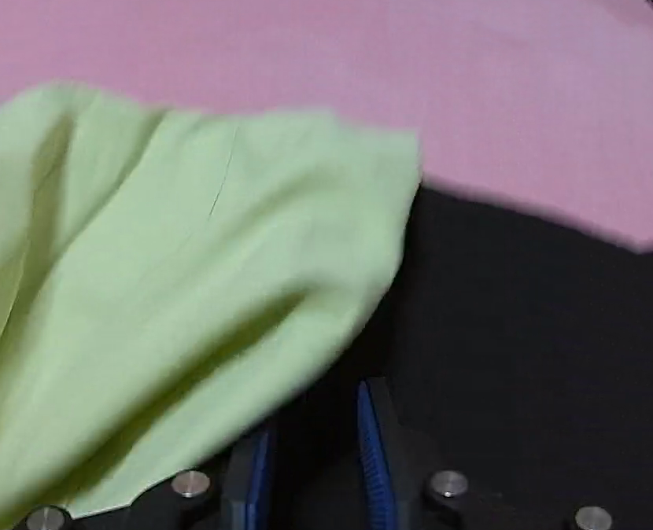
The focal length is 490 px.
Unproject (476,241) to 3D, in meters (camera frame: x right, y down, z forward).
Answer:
(0.068, -0.011, 0.210)

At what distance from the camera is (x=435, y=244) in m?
0.206

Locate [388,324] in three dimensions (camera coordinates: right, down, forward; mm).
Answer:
(23, 22, 180)

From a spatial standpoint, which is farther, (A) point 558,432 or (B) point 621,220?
(B) point 621,220

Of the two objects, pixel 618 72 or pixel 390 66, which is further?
pixel 618 72

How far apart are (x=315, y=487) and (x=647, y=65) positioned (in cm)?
63.0

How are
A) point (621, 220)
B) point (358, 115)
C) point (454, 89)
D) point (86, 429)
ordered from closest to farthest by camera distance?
point (86, 429) < point (621, 220) < point (358, 115) < point (454, 89)

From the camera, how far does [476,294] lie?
0.628 ft

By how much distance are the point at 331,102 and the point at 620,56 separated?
0.422 m

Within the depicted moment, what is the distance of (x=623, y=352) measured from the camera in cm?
17.6

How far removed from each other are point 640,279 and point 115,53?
0.433 metres

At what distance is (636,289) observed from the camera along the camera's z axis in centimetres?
19.9

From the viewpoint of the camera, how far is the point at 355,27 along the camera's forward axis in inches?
16.81

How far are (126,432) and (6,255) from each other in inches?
3.64

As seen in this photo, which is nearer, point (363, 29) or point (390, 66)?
point (390, 66)

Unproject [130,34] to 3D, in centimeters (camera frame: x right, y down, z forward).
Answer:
(-18.8, -22.3, 39.8)

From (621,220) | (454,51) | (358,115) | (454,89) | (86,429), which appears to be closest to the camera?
(86,429)

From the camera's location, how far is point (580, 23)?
1.773ft

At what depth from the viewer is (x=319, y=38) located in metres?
0.403

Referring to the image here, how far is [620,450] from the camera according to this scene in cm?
14.7

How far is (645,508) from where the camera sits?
13.1 cm

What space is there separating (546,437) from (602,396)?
33 mm

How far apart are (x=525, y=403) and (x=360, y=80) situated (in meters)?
0.279
